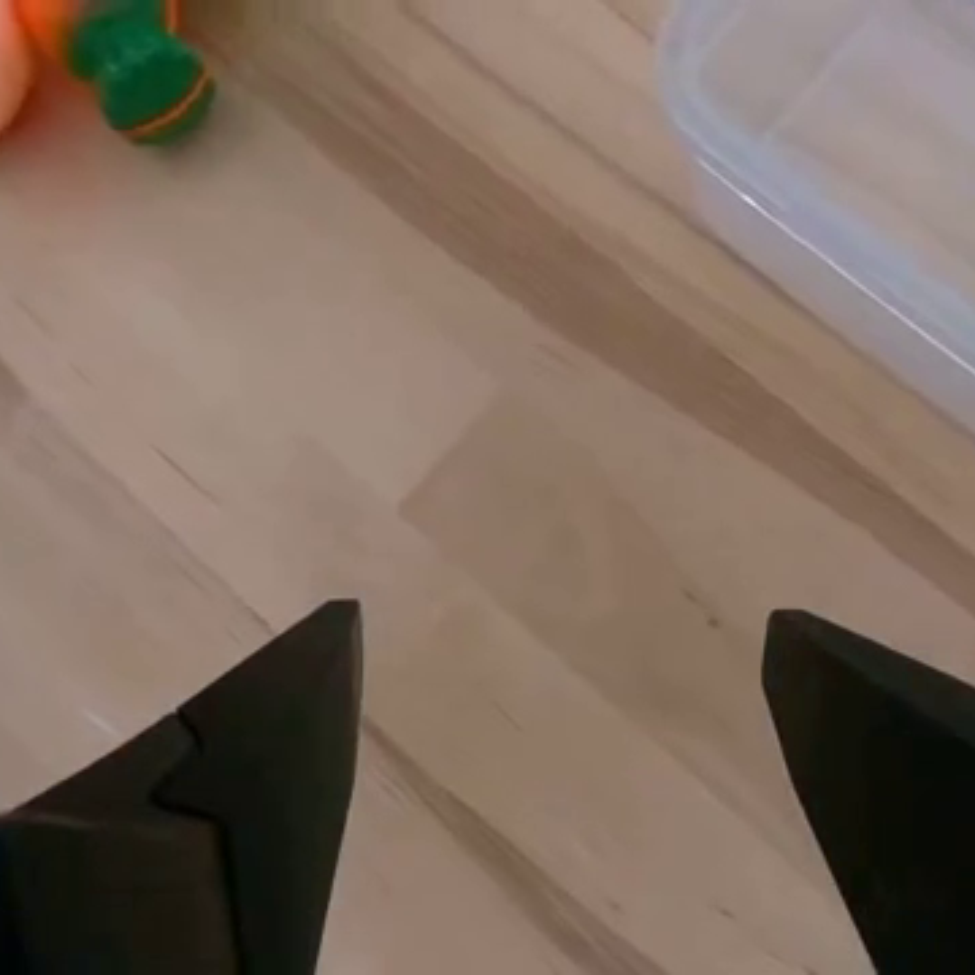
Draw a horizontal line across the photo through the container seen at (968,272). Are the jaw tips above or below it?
The jaw tips appear below the container seen at (968,272) in the photo.
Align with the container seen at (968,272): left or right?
For the container seen at (968,272), it's right.
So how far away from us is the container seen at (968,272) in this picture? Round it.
10 inches or so.
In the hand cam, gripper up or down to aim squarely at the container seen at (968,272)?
Up, toward the container seen at (968,272).
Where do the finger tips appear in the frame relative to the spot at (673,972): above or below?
The finger tips appear above the spot at (673,972) in the frame.
